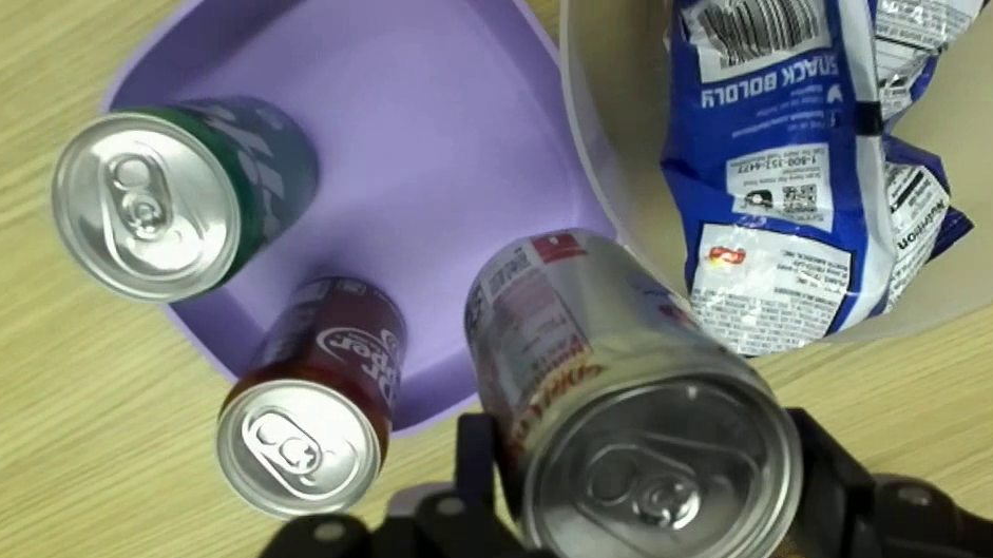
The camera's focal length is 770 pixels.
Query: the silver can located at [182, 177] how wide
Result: About 5.3 cm, judging by the image.
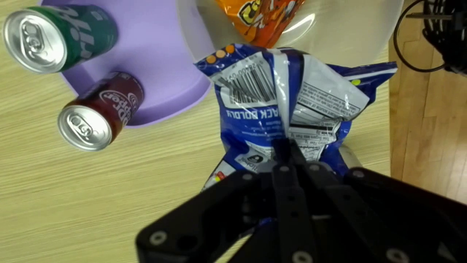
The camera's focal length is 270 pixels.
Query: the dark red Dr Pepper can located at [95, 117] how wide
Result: About 5.3 cm, judging by the image.
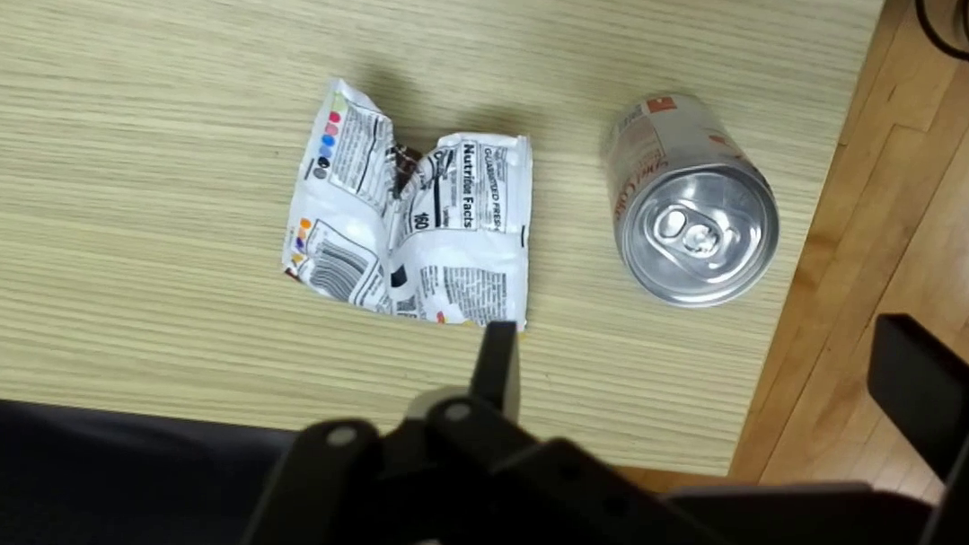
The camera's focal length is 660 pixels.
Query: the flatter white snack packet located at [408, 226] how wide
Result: About 11.2 cm, judging by the image.
